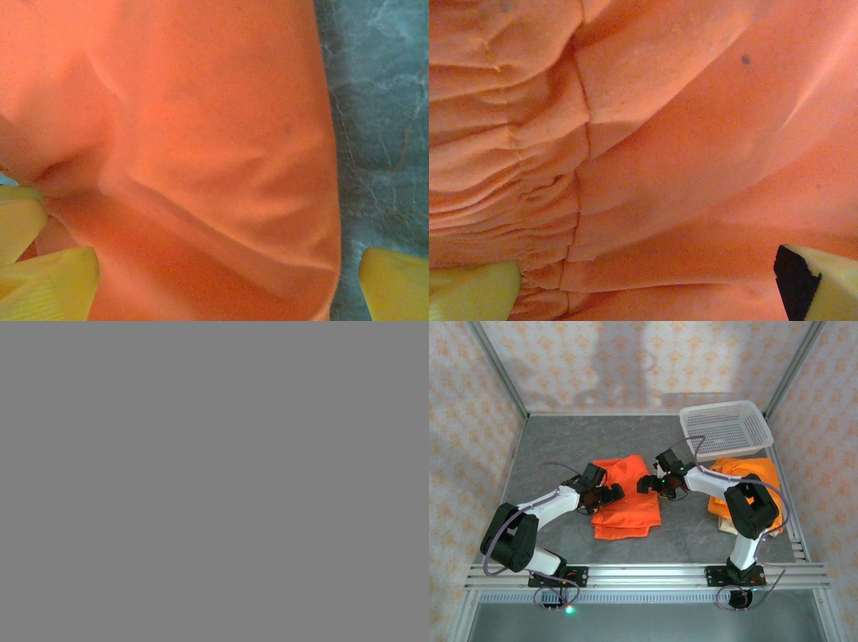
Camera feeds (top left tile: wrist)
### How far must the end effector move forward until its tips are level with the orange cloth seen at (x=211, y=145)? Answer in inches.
1.7 in

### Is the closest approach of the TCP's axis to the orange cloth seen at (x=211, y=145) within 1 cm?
nope

